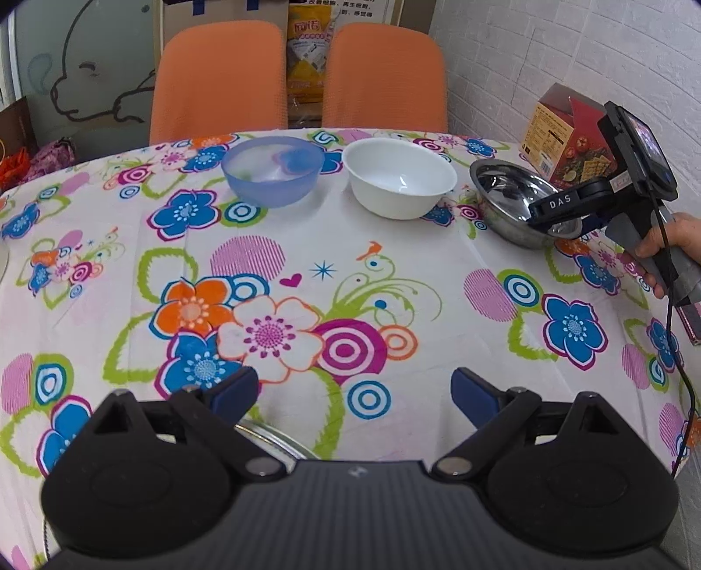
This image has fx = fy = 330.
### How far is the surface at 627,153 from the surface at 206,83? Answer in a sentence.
The direct distance between the surface at 627,153 and the surface at 206,83 works out to 33.3 inches.

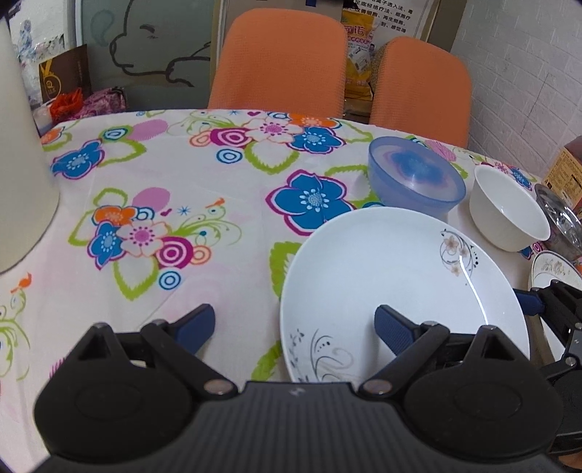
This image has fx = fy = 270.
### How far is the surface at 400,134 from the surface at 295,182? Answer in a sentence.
The direct distance between the surface at 400,134 and the surface at 295,182 works out to 8.7 inches.

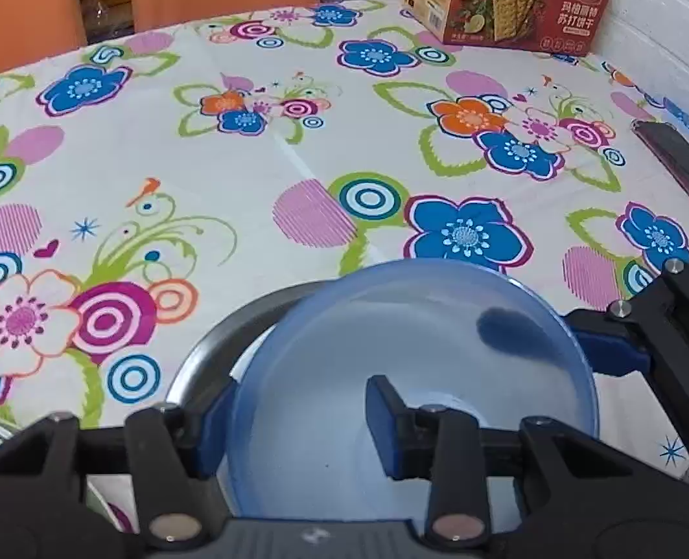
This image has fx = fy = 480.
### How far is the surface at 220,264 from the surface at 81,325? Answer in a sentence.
The direct distance between the surface at 220,264 and the surface at 81,325 works out to 3.3 inches.

